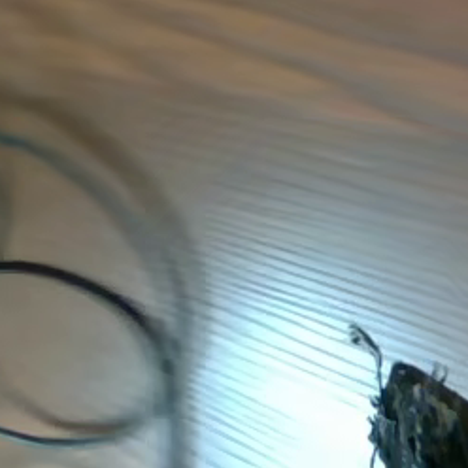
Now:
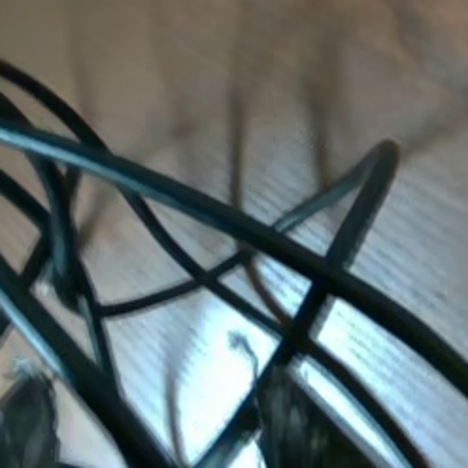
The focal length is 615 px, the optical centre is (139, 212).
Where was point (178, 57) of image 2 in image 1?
out of view
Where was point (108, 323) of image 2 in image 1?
out of view
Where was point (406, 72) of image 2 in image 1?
out of view
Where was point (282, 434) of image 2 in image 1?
on the gripper
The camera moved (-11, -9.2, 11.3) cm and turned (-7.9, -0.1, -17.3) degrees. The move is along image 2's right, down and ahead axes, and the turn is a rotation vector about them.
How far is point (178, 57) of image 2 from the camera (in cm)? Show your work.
Same point in image 1: out of view, so can't triangulate
Depth by eye: about 21.1 cm
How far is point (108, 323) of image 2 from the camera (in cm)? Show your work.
Same point in image 1: out of view, so can't triangulate
Depth by eye: about 23.9 cm
